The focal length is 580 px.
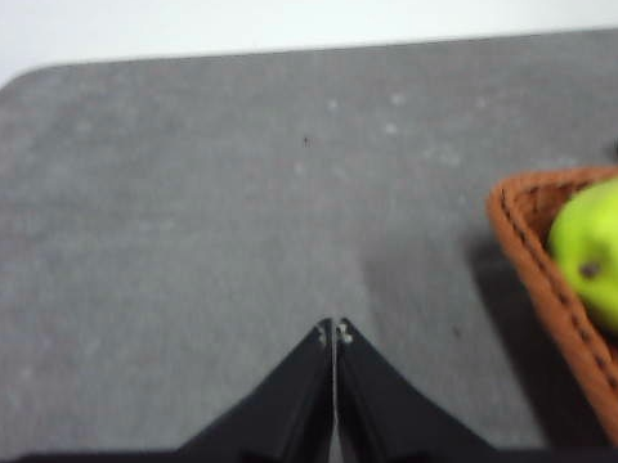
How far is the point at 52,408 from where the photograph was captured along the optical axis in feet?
0.903

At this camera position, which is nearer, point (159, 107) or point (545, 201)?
point (545, 201)

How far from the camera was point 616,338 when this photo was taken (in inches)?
10.30

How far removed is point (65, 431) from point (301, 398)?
0.209m

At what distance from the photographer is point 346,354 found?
110 mm

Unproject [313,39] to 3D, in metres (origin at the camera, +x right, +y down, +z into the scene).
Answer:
(0.006, -0.233, 0.705)

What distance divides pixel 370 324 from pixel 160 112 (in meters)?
0.353

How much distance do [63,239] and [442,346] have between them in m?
0.253

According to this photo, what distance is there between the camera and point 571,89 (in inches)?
21.70

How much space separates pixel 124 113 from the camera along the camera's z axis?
0.568 meters

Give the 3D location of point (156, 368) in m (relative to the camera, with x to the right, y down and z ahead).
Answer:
(-0.074, 0.067, 0.291)

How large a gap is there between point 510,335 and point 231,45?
0.535m

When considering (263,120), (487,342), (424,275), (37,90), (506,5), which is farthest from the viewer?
(506,5)

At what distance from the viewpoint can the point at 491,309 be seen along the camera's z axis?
1.009 feet

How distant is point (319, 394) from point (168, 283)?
257 millimetres

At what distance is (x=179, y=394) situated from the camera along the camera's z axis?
27.7cm

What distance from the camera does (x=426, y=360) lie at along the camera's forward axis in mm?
282

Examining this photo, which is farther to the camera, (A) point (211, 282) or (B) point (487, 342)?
(A) point (211, 282)

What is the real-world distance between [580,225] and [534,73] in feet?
1.305

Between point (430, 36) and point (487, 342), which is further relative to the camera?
point (430, 36)

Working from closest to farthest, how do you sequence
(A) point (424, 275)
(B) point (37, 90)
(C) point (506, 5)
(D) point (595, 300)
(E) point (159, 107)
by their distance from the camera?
(D) point (595, 300) → (A) point (424, 275) → (E) point (159, 107) → (B) point (37, 90) → (C) point (506, 5)

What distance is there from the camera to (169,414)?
26.7 centimetres

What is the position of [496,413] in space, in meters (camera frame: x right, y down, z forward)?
(0.082, 0.079, 0.254)
